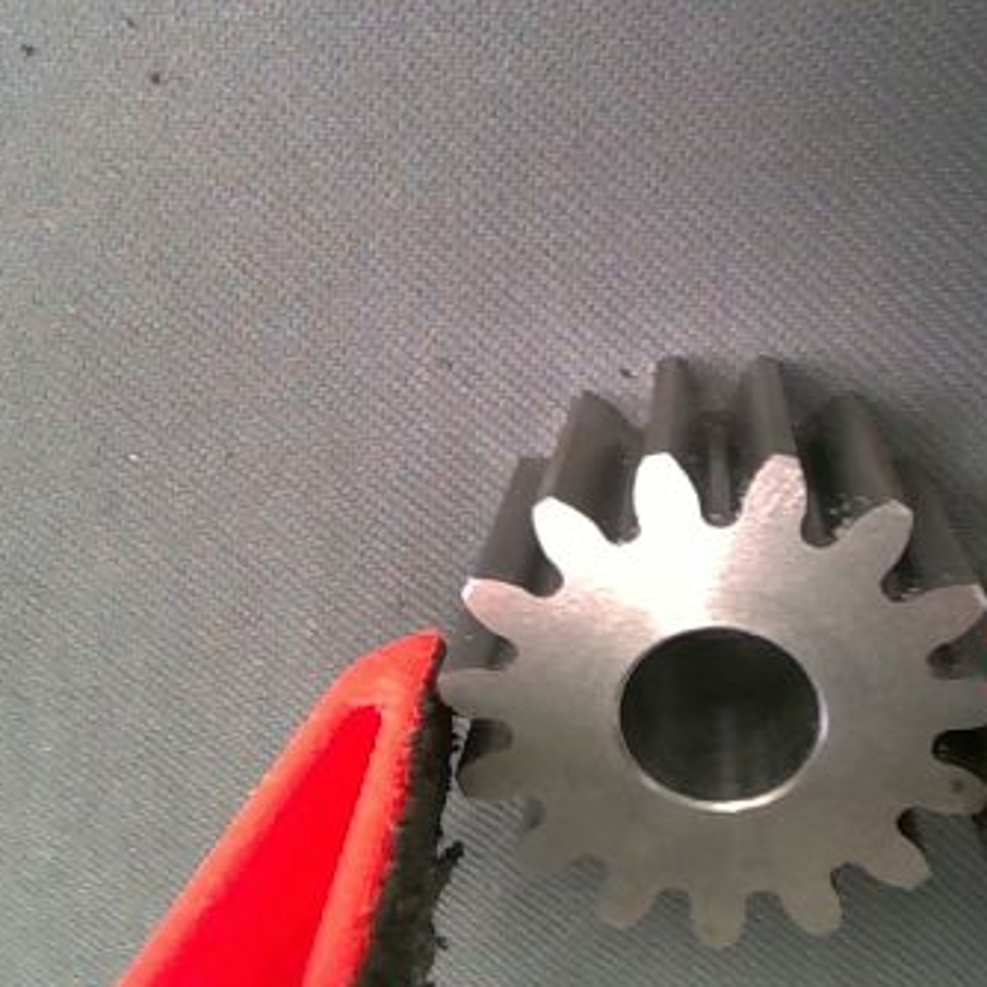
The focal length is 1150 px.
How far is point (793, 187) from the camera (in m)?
0.10
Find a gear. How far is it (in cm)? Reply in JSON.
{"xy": [716, 692], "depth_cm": 9.3}
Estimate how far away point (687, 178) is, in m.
0.10
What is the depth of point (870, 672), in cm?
7.9
